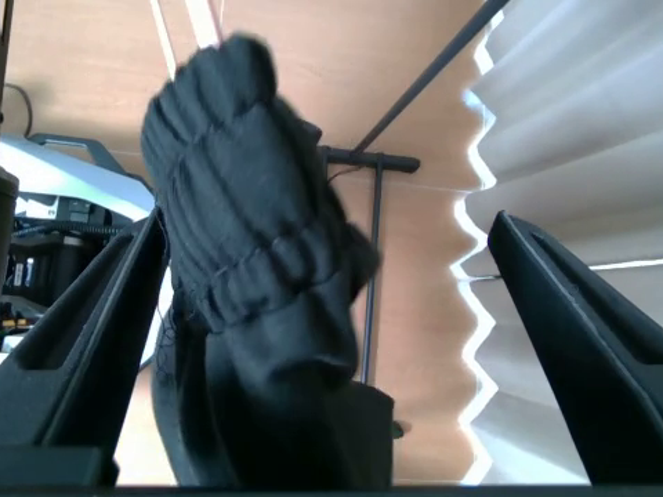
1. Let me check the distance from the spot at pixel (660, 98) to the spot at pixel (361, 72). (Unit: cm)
72.9 centimeters
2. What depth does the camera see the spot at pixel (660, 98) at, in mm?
752 millimeters
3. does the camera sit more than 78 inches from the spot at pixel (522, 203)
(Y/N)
N
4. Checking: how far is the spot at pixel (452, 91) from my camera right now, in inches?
51.2 inches
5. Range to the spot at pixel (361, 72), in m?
1.266 meters
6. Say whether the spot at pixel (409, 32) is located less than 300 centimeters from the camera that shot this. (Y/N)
Y
